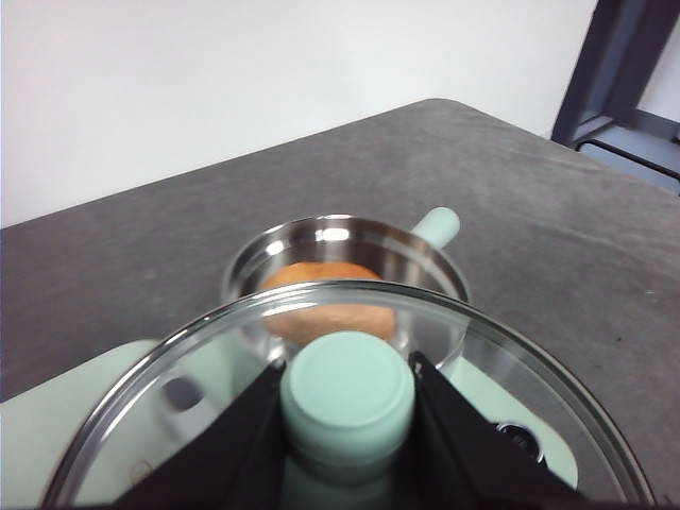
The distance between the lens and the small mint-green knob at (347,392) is 9.3 cm.
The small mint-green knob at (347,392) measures 2.5 cm across.
